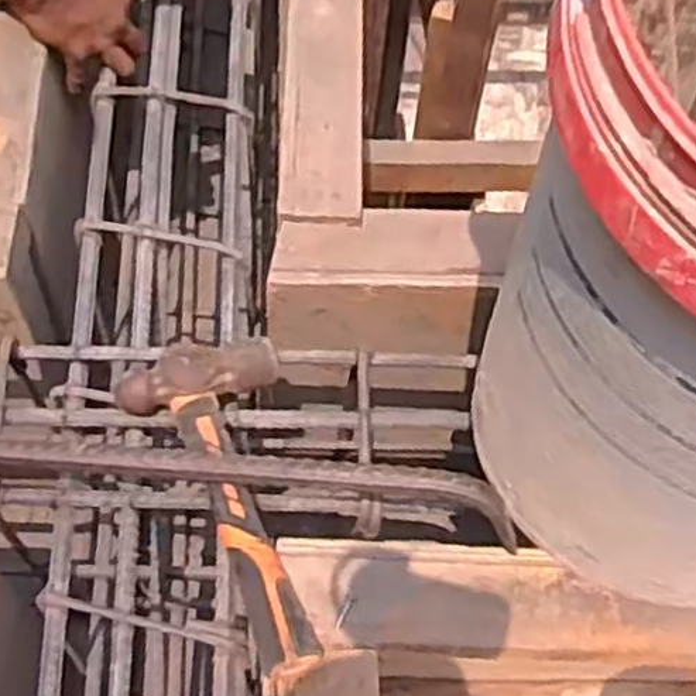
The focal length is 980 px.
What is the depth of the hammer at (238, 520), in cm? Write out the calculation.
Edges: (160, 354), (322, 656)
Real size across the line of sight ~ 23.4 cm
Apparent size = sqrt((322 - 160)**2 + (656 - 354)**2) = 343 px
Distance from the camera = focal length * real size / apparent size = 980 * 23.4 / 343 = 66.9 cm
